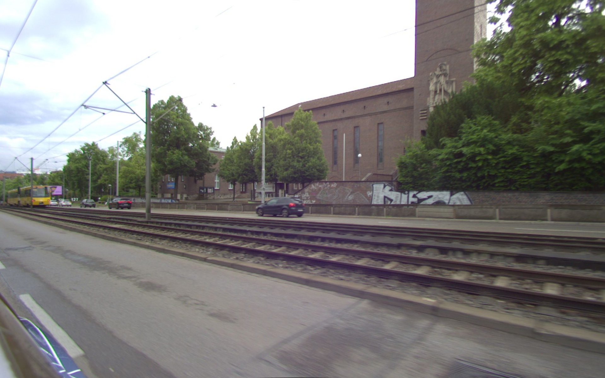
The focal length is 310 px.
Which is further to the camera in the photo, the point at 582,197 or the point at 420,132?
the point at 420,132

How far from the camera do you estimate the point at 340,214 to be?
23.0 m

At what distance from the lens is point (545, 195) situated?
1669cm

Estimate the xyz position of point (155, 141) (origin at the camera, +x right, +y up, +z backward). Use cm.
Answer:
(-2025, 645, -4475)

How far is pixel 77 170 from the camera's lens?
79840 millimetres

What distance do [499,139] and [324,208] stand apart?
1223cm

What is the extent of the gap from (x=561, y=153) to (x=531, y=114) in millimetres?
2457

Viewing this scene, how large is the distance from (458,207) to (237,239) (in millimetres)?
15043

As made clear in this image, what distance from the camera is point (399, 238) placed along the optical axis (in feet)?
31.6

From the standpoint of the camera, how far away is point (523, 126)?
19.5 m

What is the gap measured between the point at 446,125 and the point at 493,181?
15.1 feet

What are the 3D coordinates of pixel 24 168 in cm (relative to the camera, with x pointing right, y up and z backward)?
(-3998, 276, -4600)

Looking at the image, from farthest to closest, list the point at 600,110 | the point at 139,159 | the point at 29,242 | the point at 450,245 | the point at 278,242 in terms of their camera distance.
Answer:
the point at 139,159 > the point at 600,110 > the point at 29,242 > the point at 278,242 > the point at 450,245

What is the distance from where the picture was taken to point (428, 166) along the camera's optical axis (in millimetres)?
21317

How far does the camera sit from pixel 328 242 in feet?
30.8

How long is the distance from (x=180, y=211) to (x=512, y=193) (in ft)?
110

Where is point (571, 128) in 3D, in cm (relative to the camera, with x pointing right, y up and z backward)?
(1391, 297, -1600)

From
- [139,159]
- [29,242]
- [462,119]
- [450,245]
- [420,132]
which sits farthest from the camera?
[139,159]

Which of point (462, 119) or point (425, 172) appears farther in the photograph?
point (425, 172)

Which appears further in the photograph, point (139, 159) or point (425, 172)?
point (139, 159)

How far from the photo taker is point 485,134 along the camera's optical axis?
17.6 m

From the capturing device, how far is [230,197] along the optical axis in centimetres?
5851

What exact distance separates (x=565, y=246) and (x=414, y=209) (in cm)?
1219
